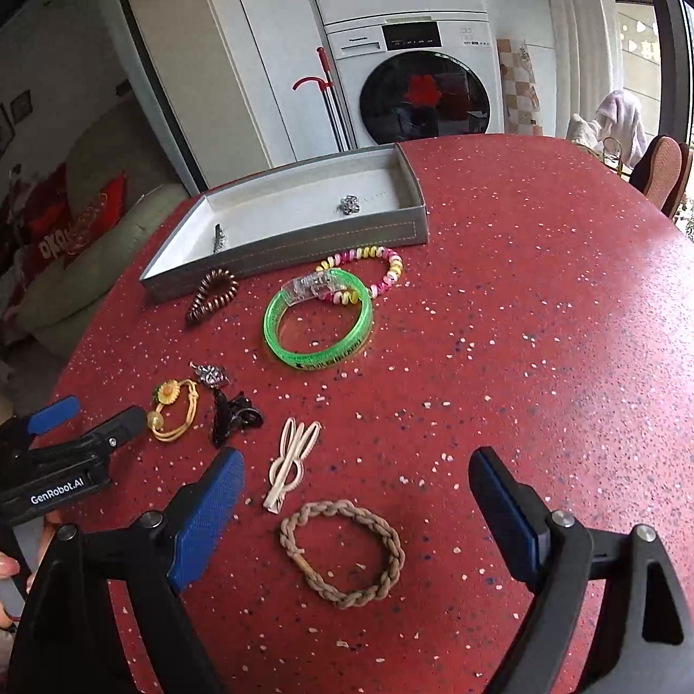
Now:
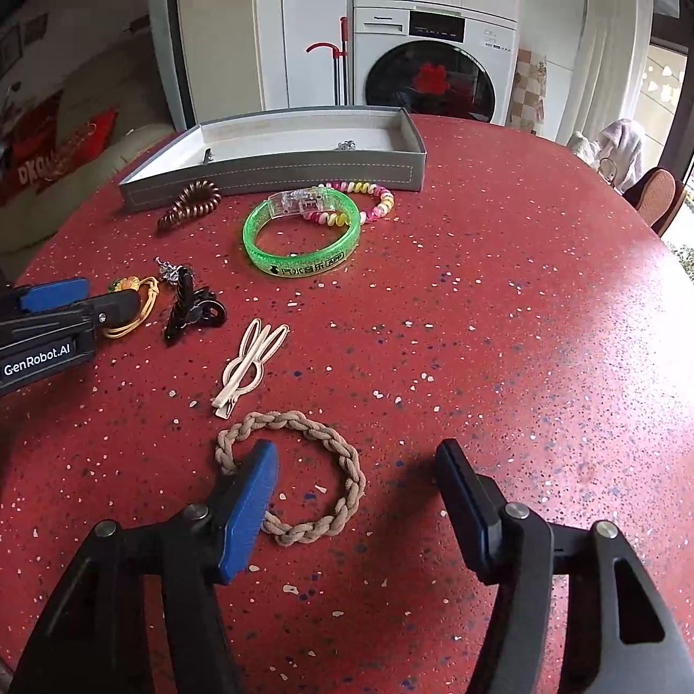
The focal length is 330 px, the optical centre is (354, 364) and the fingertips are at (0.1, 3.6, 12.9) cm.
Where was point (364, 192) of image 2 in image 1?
[373, 256]
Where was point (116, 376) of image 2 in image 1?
[177, 477]
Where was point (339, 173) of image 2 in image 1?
[345, 242]
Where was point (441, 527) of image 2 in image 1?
[463, 588]
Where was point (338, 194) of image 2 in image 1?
[346, 272]
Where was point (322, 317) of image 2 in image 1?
[348, 409]
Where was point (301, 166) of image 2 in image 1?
[307, 242]
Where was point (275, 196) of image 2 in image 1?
[288, 285]
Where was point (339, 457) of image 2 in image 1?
[382, 537]
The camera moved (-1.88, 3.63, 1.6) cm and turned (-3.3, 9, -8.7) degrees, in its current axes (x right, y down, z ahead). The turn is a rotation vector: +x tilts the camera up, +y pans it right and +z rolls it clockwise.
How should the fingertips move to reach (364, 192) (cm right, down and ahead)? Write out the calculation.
Same point in image 1: (373, 256)
Lens distortion: too large to triangulate
Depth by eye ≈ 24.3 cm
Right of the camera ≈ 0.8 cm
Down from the camera ≈ -14.1 cm
Offset = (right, down, depth) - fingertips = (0.8, -14.1, 24.3) - (0.1, 3.6, 12.9) = (0.7, -17.7, 11.4) cm
Would the fingertips close on that exact spot? no
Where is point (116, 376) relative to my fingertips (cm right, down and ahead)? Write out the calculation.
Same point in image 1: (177, 477)
Lens distortion: too large to triangulate
Depth by eye ≈ 14.8 cm
Right of the camera ≈ -13.2 cm
Down from the camera ≈ 0.6 cm
Offset = (right, down, depth) - fingertips = (-13.2, 0.6, 14.8) - (0.1, 3.6, 12.9) = (-13.3, -3.0, 1.9) cm
Would the fingertips close on that exact spot? no
